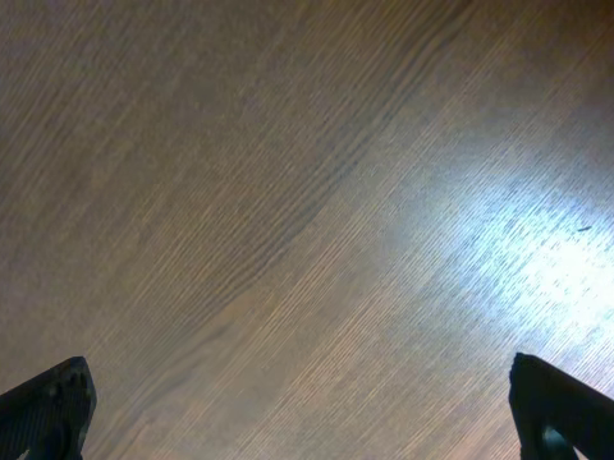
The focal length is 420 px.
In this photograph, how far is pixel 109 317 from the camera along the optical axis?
0.304 m

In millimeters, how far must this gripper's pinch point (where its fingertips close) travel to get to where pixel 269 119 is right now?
222

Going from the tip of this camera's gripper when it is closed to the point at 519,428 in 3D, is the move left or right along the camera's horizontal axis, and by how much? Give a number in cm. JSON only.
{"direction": "right", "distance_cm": 5.1}

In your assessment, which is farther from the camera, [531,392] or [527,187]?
[527,187]

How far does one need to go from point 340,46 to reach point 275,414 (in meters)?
0.281

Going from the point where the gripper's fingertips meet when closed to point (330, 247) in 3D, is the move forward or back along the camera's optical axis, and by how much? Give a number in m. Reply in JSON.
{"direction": "forward", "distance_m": 0.213}

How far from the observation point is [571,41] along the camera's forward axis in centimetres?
29.3

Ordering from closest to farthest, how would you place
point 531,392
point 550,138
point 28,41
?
point 531,392, point 28,41, point 550,138

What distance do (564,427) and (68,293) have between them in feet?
1.027

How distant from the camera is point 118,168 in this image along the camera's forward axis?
0.927 feet

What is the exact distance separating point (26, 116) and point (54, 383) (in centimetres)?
26.0

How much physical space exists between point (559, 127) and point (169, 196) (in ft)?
0.936

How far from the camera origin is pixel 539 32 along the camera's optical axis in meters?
0.290

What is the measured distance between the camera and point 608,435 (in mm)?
67

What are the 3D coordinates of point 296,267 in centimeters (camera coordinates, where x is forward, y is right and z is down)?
(30.9, -0.8, 2.8)

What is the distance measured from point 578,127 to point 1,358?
0.461 m

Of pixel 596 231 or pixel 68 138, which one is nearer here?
pixel 68 138

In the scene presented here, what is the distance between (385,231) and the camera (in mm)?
309

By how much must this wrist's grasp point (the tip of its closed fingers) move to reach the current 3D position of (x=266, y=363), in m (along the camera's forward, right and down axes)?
(0.227, -0.028, 0.070)

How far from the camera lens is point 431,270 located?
31.9 cm

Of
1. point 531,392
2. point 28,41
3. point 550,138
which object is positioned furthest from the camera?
point 550,138

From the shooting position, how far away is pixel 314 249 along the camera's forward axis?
0.307 meters

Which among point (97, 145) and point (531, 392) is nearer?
point (531, 392)

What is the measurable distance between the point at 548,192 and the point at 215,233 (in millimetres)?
248

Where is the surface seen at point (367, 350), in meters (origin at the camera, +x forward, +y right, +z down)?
(0.328, 0.047, 0.095)

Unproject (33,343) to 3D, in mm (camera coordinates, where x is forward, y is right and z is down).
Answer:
(302, -205, 85)

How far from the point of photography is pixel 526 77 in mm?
296
